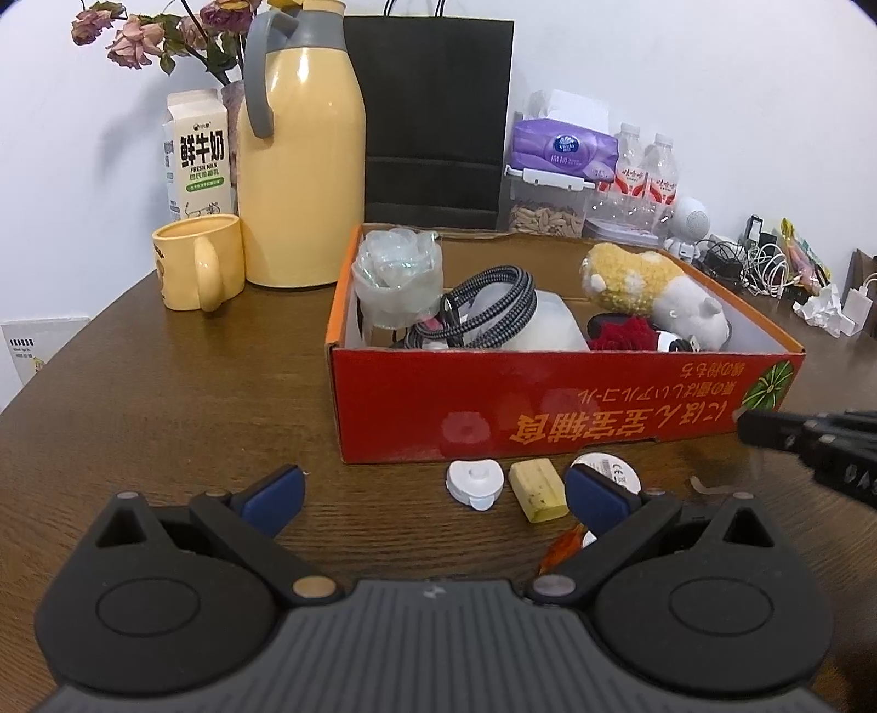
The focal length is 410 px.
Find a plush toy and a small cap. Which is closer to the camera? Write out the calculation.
Plush toy: at (652, 296), depth ≈ 29.9 cm
Small cap: at (474, 482), depth ≈ 18.9 cm
Comparison: 18.9 < 29.9
Closer: small cap
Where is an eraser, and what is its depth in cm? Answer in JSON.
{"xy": [538, 489], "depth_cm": 18.5}
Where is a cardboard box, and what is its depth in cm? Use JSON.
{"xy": [559, 406], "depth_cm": 19.6}
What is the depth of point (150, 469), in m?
0.184
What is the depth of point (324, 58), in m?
0.299
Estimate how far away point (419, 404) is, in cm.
18.5
